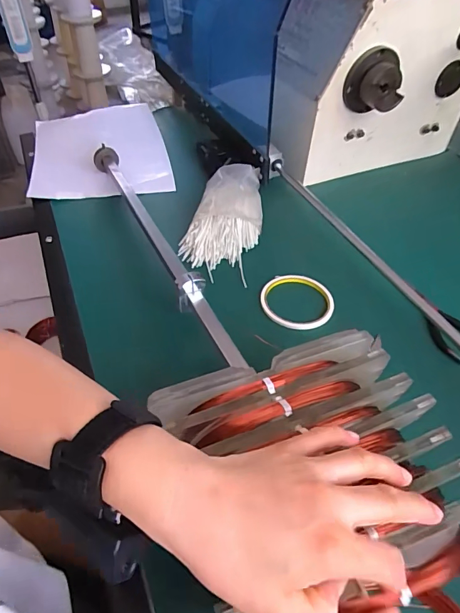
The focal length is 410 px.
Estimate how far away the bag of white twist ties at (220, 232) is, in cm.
60.5
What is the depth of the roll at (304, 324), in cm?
51.0
